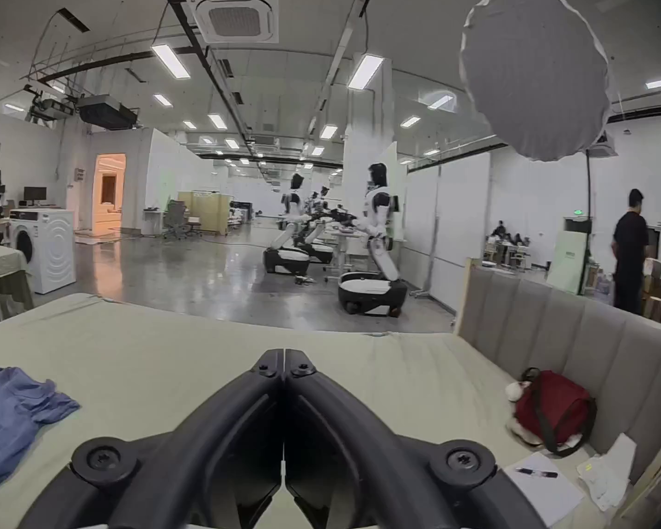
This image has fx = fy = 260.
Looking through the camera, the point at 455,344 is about 1.106 metres away.
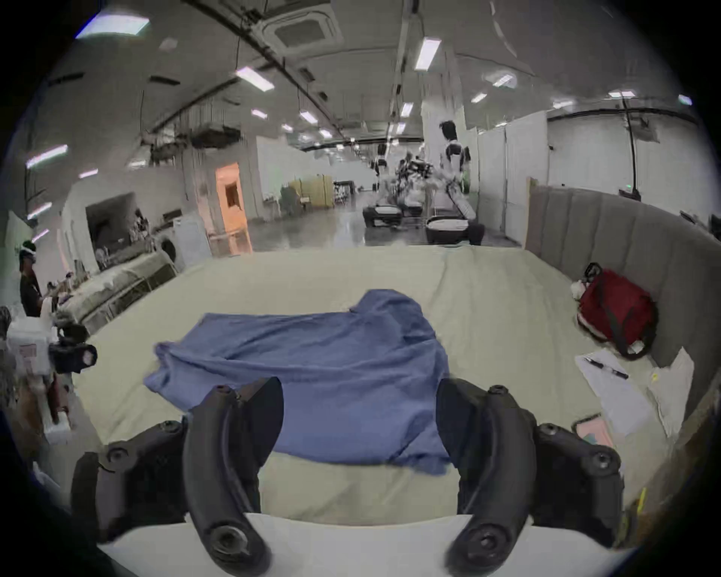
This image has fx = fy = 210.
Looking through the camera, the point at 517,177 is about 2.130 metres away.
